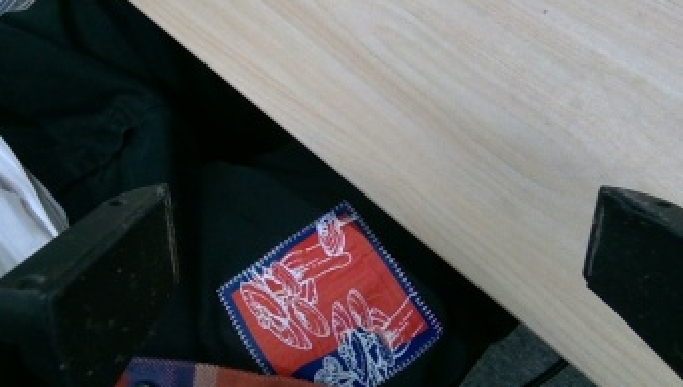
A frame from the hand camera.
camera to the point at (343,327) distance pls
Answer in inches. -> 8.2
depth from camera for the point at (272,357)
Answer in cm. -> 21.4
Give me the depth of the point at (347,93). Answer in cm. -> 20.4
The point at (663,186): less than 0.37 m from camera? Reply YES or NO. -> YES
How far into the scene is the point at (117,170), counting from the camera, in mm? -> 281
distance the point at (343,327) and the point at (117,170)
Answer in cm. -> 18.0
